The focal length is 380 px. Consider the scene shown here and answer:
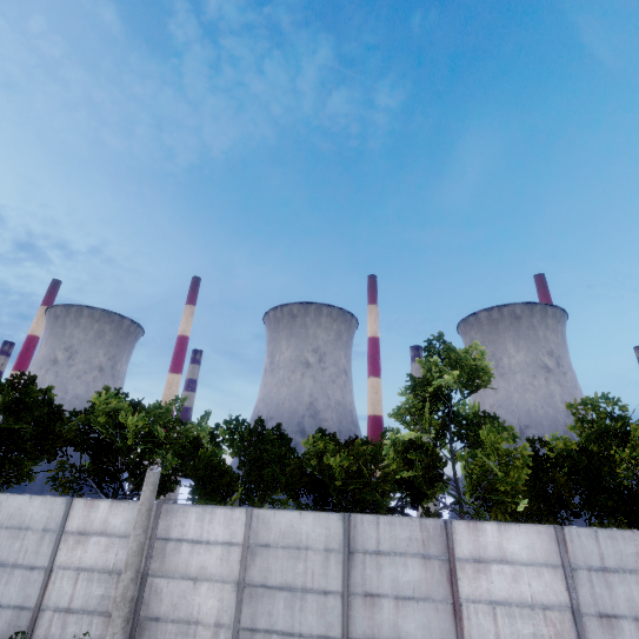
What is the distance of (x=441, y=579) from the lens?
1050 cm

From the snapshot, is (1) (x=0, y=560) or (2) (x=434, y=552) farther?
(1) (x=0, y=560)

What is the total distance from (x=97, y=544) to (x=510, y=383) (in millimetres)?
82444

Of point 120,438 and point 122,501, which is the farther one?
point 120,438

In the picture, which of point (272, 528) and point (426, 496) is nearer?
point (272, 528)

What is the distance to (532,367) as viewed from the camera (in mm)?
78943

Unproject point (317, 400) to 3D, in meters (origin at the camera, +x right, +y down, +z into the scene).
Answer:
(-0.45, 17.22, 79.54)

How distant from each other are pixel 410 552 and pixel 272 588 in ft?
12.9

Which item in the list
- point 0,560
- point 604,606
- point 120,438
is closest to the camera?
point 604,606

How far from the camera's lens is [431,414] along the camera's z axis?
15745 millimetres

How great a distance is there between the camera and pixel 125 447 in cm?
1694

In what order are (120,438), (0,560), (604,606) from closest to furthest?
(604,606), (0,560), (120,438)

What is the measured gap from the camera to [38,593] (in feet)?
37.2

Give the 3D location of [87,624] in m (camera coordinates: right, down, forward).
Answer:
(-6.44, 8.51, 10.89)

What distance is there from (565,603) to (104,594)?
492 inches

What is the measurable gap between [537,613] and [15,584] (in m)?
14.6

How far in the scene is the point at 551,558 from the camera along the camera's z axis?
34.2 feet

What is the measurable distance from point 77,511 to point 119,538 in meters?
1.75

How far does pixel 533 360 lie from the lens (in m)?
79.6

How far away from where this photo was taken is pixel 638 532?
1035cm

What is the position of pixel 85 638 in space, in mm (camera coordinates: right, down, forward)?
(-6423, 8782, 10761)

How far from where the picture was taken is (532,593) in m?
10.1

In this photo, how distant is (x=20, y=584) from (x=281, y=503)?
834 cm
